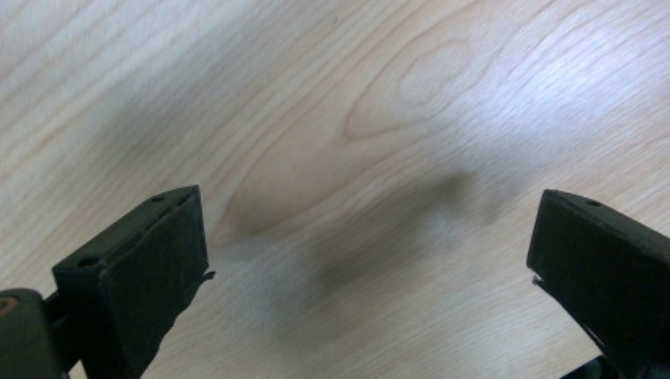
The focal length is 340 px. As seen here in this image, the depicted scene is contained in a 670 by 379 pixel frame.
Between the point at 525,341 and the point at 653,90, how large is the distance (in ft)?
0.341

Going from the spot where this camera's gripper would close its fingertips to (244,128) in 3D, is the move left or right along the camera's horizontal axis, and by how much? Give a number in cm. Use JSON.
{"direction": "left", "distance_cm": 3.9}

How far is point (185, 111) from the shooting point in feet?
0.353

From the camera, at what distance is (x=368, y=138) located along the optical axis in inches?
4.44

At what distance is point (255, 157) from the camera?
0.371ft

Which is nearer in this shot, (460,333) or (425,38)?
(425,38)

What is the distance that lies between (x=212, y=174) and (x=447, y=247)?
0.088 m

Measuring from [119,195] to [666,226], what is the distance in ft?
0.650

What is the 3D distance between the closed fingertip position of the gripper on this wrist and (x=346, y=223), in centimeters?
1.2

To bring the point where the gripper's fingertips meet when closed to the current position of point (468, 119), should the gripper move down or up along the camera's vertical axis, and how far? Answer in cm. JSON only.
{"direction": "up", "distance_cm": 3.0}

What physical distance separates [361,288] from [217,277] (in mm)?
54

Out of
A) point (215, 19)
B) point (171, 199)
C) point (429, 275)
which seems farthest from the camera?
point (429, 275)

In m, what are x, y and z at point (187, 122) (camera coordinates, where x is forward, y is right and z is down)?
(0.109, -0.046, -0.021)

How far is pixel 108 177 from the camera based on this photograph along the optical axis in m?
0.113

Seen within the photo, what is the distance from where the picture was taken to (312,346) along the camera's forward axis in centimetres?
13.6

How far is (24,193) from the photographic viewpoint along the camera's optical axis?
113 mm

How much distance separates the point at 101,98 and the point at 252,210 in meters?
0.058

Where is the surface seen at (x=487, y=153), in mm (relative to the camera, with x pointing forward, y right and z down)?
(116, 52, -12)

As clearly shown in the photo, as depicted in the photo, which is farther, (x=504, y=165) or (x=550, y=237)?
(x=504, y=165)

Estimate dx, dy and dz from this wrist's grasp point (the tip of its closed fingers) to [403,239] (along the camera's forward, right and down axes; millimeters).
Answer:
(12, 15, 12)

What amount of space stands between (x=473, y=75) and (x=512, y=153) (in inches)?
1.21

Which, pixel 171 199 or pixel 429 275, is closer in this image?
pixel 171 199

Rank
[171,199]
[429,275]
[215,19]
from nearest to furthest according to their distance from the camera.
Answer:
1. [171,199]
2. [215,19]
3. [429,275]

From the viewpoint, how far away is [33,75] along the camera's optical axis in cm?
10.3

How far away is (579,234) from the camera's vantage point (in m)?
0.077

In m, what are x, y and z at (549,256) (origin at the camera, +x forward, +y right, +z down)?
(0.086, 0.055, 0.017)

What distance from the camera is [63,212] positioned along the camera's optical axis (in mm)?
116
